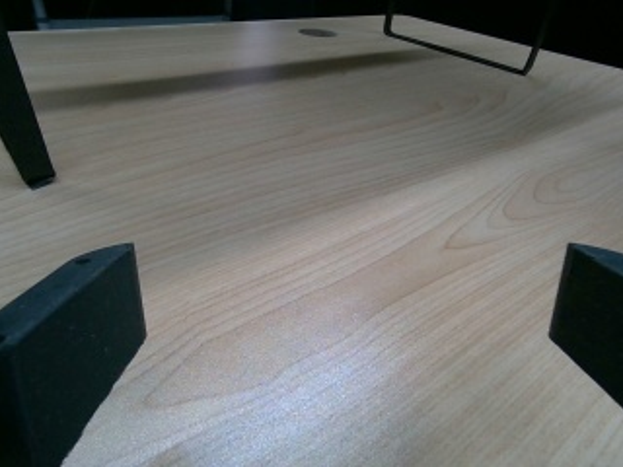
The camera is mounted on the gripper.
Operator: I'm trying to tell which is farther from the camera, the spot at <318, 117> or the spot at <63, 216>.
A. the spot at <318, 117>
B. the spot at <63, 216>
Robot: A
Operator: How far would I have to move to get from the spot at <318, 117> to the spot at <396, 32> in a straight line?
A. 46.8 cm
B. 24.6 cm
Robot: A
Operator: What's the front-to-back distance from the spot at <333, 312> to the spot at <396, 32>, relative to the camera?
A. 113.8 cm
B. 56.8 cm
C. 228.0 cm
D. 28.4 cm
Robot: B
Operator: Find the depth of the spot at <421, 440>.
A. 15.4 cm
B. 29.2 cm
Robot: A
